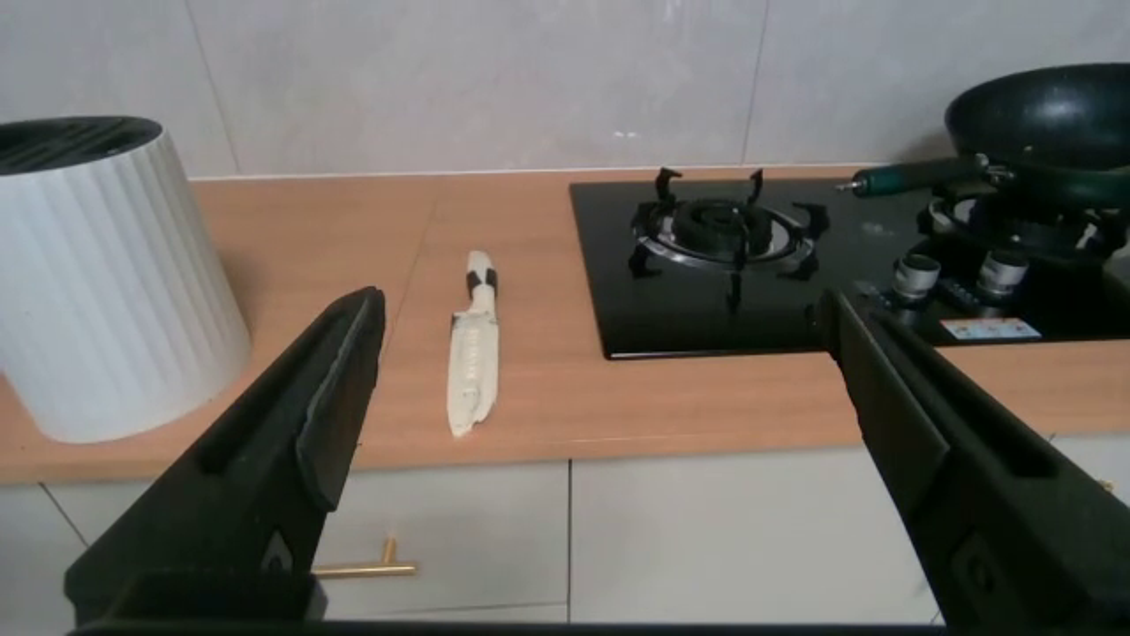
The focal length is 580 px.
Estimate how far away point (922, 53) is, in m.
0.858
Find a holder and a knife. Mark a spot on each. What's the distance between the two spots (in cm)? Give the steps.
Holder: at (97, 265), depth ≈ 36.5 cm
Knife: at (472, 343), depth ≈ 46.7 cm
Difference in the image plane ≈ 23.2 cm
Depth difference = 46.7 − 36.5 = 10.2 cm
Straight-line distance = √(difference in the image plane² + depth difference²) = √(23.2² + 10.2²) = 25.3 cm
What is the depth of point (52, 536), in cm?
46.0
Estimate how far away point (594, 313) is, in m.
0.522
